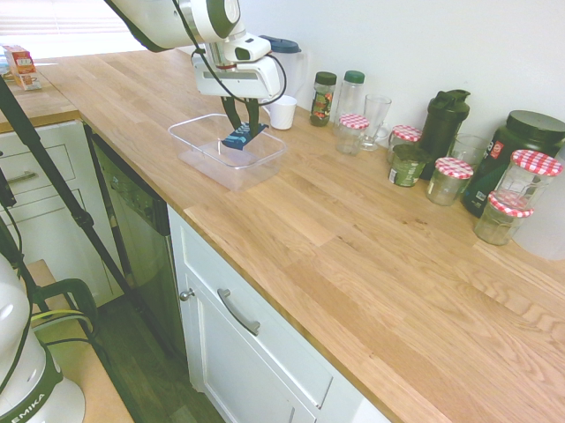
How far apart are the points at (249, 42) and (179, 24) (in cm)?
14.6
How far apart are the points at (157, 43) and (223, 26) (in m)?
0.121
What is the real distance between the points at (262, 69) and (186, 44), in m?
0.143
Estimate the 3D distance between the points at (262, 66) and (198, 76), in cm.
17.7
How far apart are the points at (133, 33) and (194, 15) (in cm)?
11.3
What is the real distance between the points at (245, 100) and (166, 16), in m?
0.231
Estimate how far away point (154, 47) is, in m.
0.594
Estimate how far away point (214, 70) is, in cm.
72.3
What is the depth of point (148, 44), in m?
0.585
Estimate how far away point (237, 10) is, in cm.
58.9
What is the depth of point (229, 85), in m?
0.725
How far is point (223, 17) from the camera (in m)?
0.548
